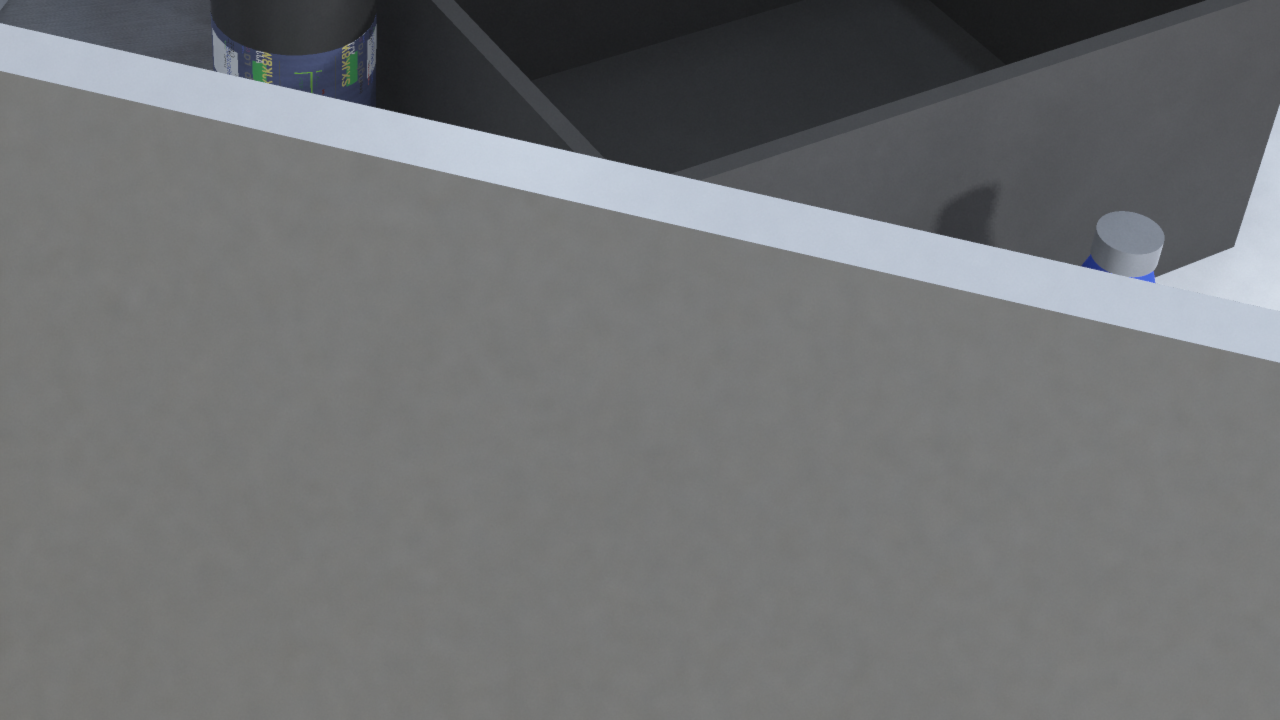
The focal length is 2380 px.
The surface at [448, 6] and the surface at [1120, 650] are 53.0 centimeters apart.
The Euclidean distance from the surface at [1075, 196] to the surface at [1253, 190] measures 19.7 centimeters.
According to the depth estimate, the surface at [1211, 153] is 120.2 centimeters from the camera.
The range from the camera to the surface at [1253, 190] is 131.1 centimeters.
